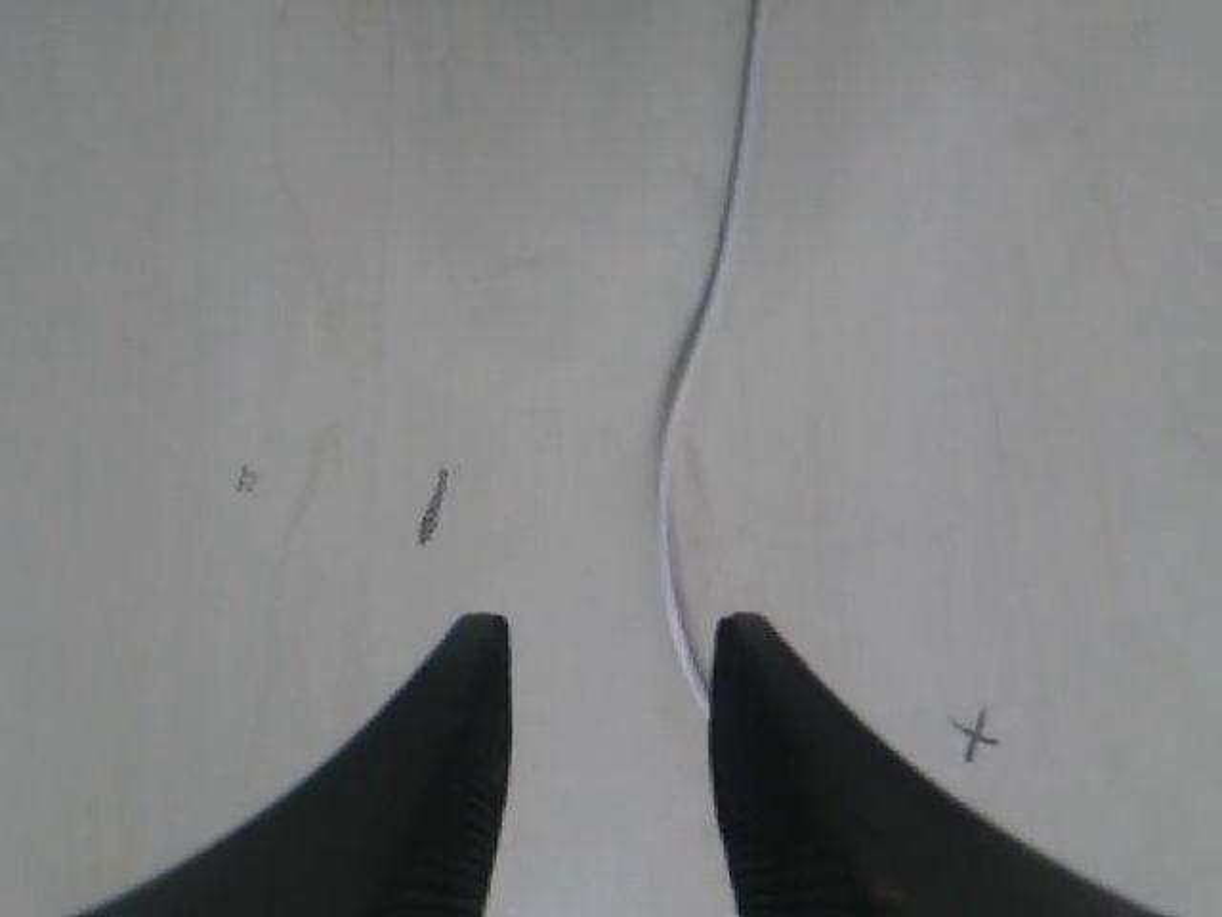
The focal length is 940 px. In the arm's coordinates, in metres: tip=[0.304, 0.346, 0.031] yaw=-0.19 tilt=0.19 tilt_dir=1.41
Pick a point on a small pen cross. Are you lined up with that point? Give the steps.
Small pen cross: at (974, 736)
Going straight down, the gripper lands at: (612, 552)
Offset right in the image ≈ 0.070 m
Offset up in the image ≈ -0.035 m
Image right, in the arm's axes = (cos(yaw), sin(yaw)) = (cos(-0.19), sin(-0.19)) = (0.982, -0.189)
Image up, in the arm's axes = (-sin(yaw), cos(yaw)) = (0.189, 0.982)
Move = offset right × image right + offset up × image up = 0.070 × (0.982, -0.189) + (-0.035) × (0.189, 0.982) = (0.062, -0.048) m
New position = tip + move = (0.304, 0.346) + (0.062, -0.048) = (0.366, 0.298) m
Distance to move = √(0.062² + (-0.048)²) = 0.078 m
Lined up (within 0.02 m)? 0.078 ≥ 0.02, so no
